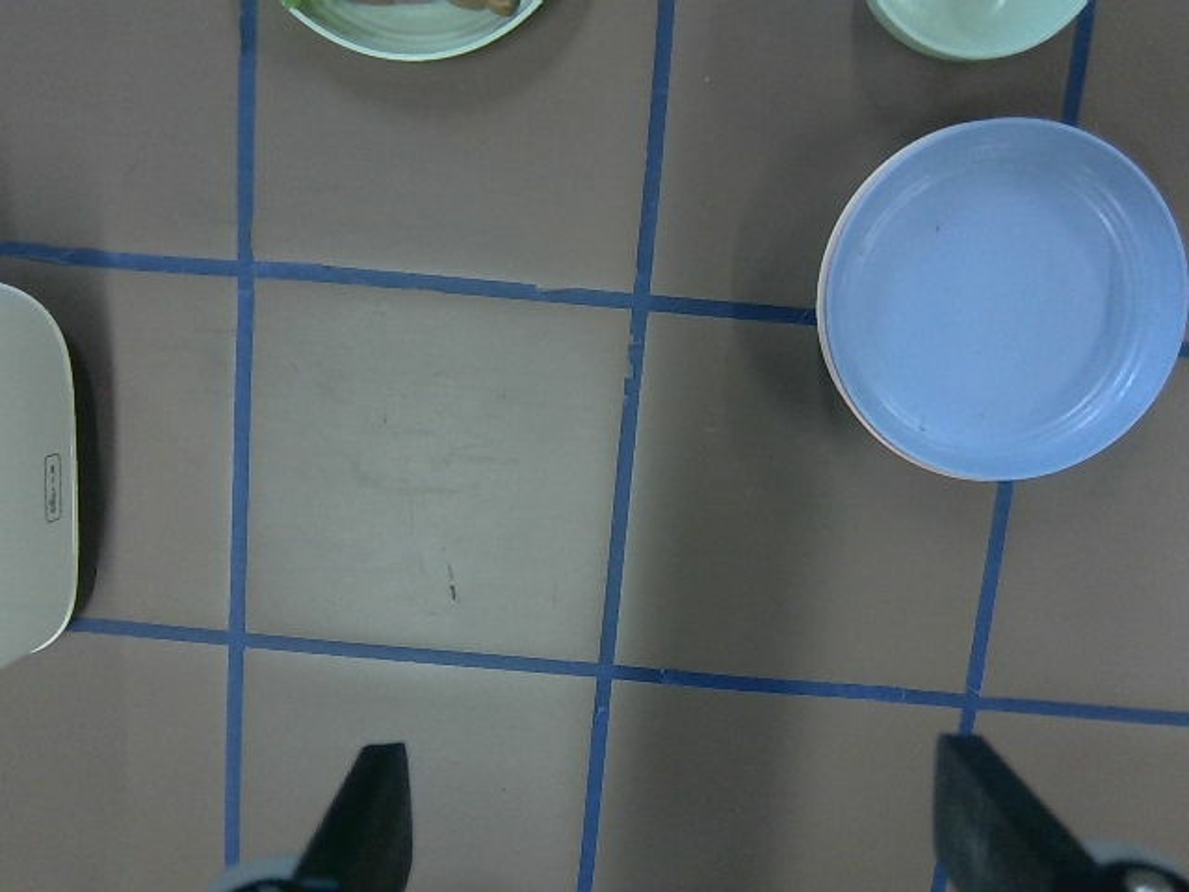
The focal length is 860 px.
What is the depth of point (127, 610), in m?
0.565
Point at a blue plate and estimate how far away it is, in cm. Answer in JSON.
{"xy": [1006, 288], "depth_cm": 51.9}
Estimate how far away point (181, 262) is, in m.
0.530
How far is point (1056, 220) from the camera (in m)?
0.511
